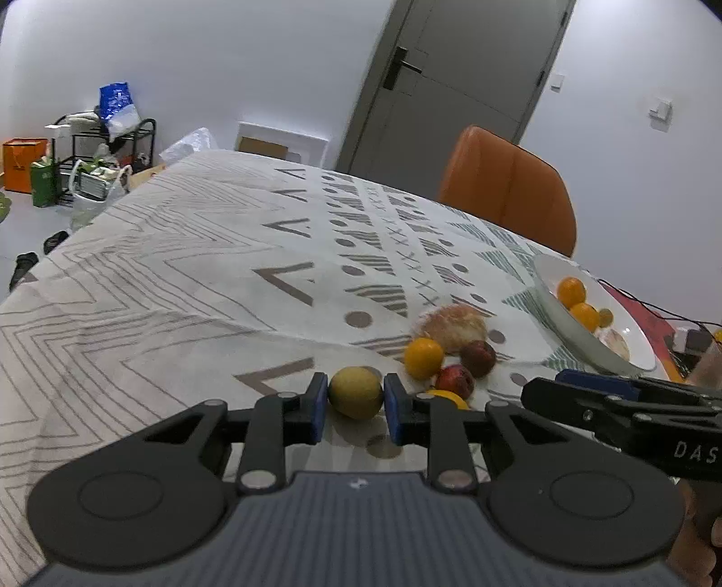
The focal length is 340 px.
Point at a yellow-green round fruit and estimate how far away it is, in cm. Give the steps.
Position in the image: (354, 388)
Opposite edges: (355, 366), (355, 419)
Apparent size = 419 − 366 = 53 px
True size ≈ 2.3 cm
Distance = focal length × true size ÷ apparent size = 340 × 2.3 ÷ 53 = 14.8 cm
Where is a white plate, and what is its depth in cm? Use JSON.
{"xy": [550, 270], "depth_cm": 37.6}
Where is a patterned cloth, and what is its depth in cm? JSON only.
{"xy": [239, 276], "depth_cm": 21.2}
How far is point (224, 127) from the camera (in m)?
1.407
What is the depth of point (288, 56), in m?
1.231
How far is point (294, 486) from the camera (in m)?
0.056
